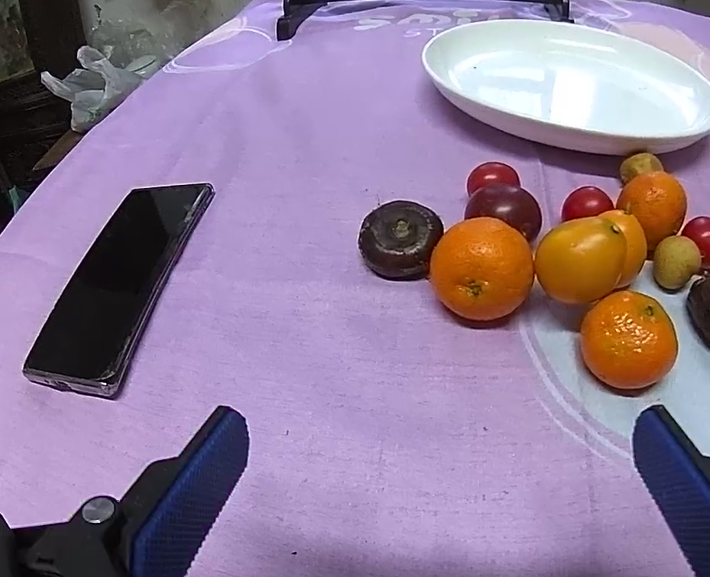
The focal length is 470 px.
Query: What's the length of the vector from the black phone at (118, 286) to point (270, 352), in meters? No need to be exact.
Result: 0.11 m
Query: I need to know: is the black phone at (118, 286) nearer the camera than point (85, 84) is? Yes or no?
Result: yes
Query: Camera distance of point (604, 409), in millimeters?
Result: 169 mm
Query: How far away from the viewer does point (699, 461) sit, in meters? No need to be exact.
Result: 0.07 m
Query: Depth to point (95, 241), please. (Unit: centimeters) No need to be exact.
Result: 28 cm
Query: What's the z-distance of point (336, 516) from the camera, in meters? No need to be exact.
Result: 0.16 m
